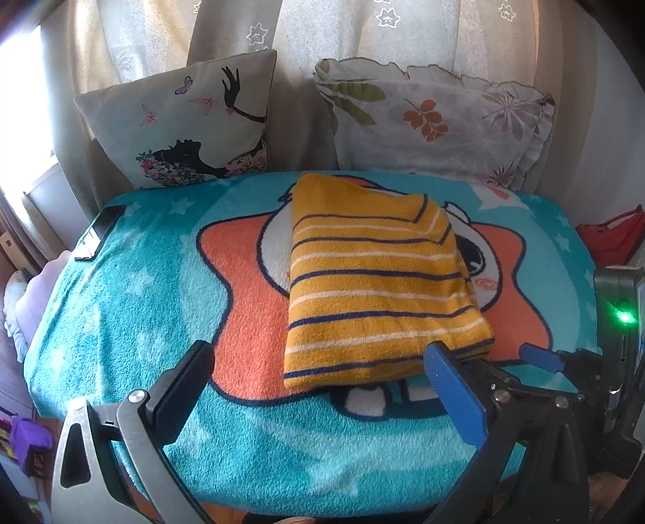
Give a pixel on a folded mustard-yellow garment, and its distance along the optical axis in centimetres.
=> (x=375, y=282), 21.9 centimeters
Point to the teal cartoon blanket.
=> (x=141, y=282)
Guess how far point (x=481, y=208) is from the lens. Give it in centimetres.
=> 38.6 centimeters.
